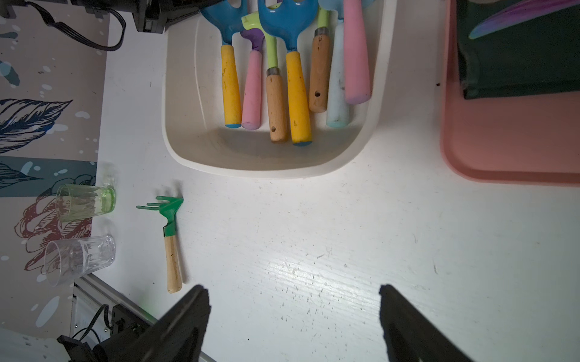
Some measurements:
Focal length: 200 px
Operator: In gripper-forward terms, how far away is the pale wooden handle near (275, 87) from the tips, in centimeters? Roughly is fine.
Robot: 22
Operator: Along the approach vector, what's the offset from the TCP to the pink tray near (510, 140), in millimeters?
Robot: 118
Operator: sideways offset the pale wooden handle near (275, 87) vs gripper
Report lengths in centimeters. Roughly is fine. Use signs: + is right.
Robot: -2
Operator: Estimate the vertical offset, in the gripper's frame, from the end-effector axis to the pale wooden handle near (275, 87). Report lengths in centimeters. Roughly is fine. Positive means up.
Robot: 7
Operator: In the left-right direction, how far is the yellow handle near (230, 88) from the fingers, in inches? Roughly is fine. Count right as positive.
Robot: -4
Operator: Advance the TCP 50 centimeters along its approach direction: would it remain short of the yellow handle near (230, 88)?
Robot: no
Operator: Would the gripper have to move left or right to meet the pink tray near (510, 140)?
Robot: right
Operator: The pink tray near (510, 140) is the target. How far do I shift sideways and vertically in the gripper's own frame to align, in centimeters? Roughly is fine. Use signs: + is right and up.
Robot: (20, 4)
